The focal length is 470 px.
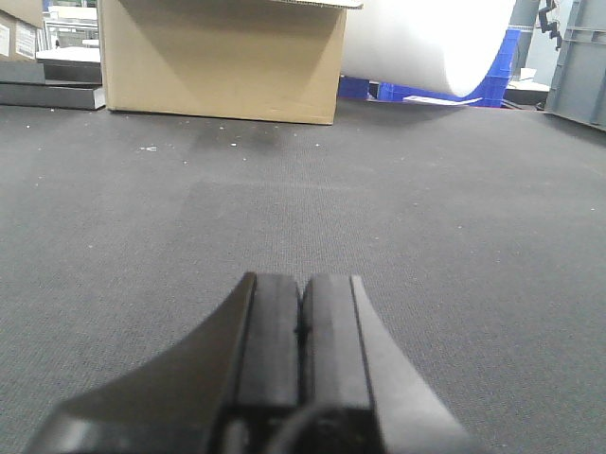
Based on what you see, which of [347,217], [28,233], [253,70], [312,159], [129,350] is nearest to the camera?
[129,350]

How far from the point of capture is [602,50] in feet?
3.446

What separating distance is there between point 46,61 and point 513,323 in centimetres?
101.4

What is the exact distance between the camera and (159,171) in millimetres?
615

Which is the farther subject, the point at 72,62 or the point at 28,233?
the point at 72,62

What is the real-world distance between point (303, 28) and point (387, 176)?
14.70 inches

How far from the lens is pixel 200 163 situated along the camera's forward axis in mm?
659

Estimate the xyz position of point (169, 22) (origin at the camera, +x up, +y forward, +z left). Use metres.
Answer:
(0.329, 0.839, 0.219)

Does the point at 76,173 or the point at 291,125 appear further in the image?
the point at 291,125

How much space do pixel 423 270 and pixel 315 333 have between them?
358 mm

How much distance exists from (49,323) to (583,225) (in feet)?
1.845

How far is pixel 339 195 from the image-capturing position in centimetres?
58.5

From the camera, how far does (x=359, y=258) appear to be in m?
0.437

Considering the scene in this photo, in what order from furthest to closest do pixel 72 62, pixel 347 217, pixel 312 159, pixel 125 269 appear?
pixel 72 62, pixel 312 159, pixel 347 217, pixel 125 269

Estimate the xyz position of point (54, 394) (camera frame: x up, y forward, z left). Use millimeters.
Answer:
(-105, 260, 131)

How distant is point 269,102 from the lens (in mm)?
914

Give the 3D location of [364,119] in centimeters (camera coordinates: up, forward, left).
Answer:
(18.8, 101.4, -15.6)

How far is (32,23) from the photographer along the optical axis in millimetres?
1016

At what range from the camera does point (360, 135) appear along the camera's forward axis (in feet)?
2.890

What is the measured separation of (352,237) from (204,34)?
0.557 meters

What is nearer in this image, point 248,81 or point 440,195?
point 440,195

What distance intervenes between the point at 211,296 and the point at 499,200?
0.422m

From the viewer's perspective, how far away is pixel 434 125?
1003 millimetres
